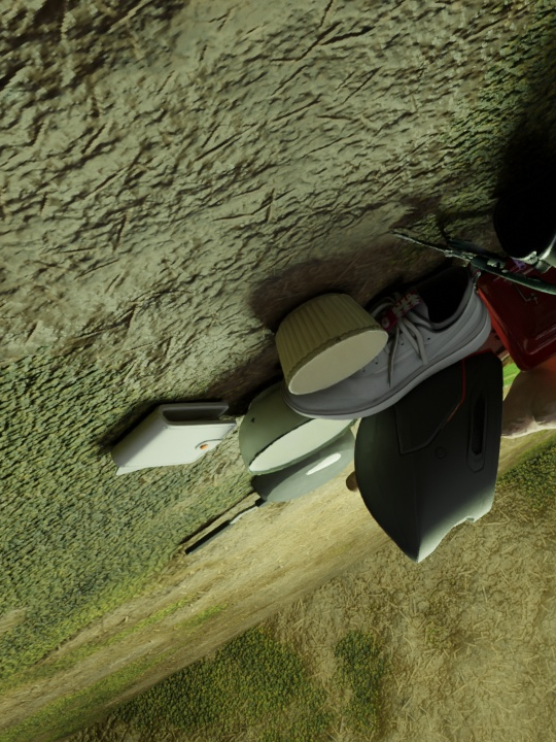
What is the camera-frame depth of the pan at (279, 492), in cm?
151.7
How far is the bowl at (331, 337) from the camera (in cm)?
96.7
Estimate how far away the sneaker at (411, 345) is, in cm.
105.2
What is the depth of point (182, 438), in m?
1.016
